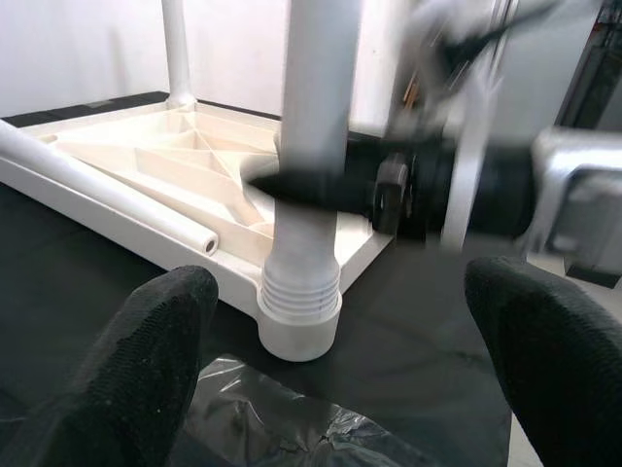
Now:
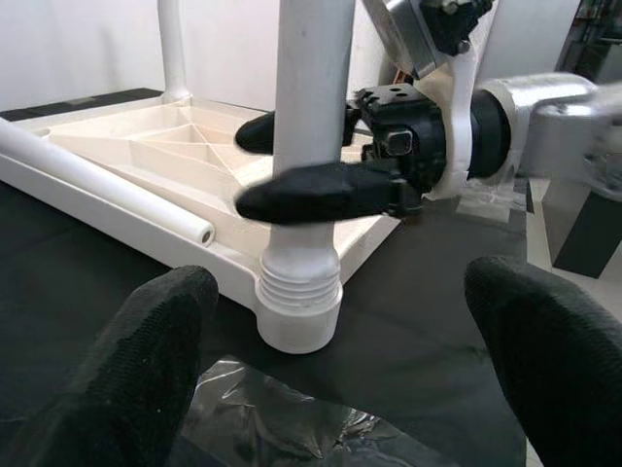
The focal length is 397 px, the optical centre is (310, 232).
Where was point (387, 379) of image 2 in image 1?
[375, 382]
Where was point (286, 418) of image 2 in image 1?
[278, 418]
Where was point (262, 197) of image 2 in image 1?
moved
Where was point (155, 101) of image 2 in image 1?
[160, 107]
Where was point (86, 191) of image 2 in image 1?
[92, 197]
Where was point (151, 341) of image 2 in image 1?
on the gripper
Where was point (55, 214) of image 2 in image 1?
[63, 219]
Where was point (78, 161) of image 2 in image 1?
[84, 169]
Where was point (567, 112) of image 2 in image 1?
moved
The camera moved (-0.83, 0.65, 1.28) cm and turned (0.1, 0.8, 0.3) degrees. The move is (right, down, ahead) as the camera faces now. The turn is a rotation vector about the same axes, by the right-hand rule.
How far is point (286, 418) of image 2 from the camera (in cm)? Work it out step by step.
In image 1: (278, 418)
Lens distortion: small
With the camera's turn undone = (278, 418) rotated by (-0.1, -0.8, -0.3) degrees = (273, 419)
Disparity in x = 273 - 286 = -13 px
Pixels from centre = 273 - 310 = -37 px
Depth = (focal length × move right - pixels from centre × move ahead) / disparity = (397 × (-0.83) - (-37) × 1.28) / (-13) = (-329.51 - (-47.36)) / (-13) = -282.15 / (-13) = 21.7 cm
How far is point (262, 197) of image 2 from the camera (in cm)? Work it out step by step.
In image 1: it moved, so can't triangulate
Estimated depth ≈ 20.0 cm
